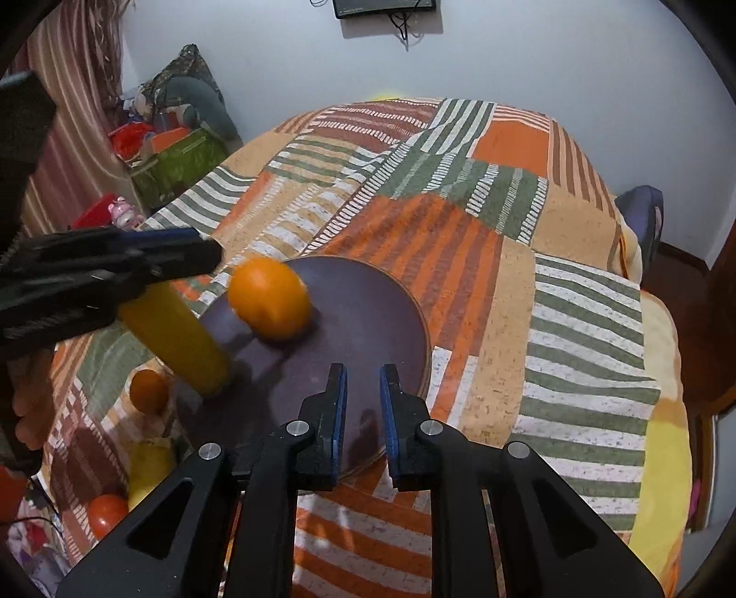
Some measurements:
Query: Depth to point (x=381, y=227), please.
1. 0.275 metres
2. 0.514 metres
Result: 1. 0.275 metres
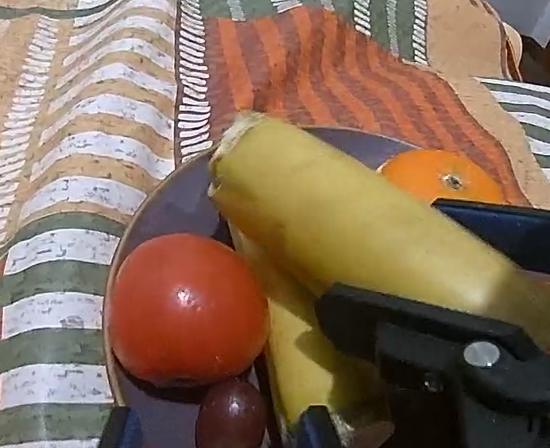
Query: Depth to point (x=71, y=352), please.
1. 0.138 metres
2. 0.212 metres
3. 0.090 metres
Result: 1. 0.138 metres
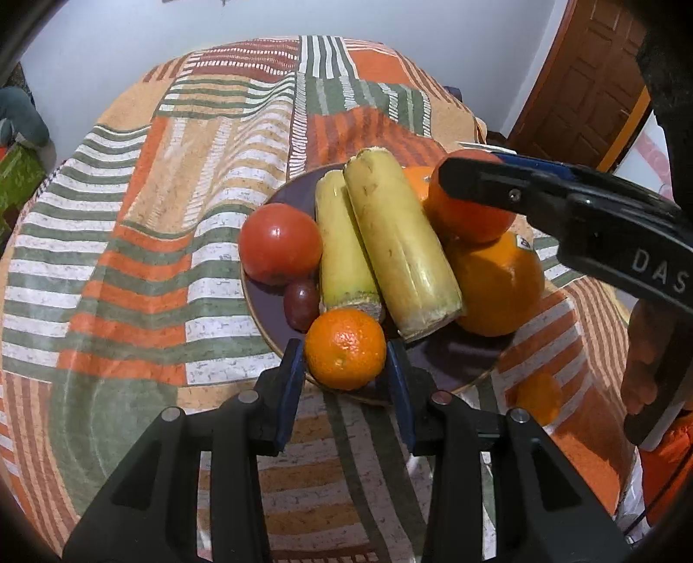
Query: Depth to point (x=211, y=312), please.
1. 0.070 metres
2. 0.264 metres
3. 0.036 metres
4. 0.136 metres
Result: 4. 0.136 metres
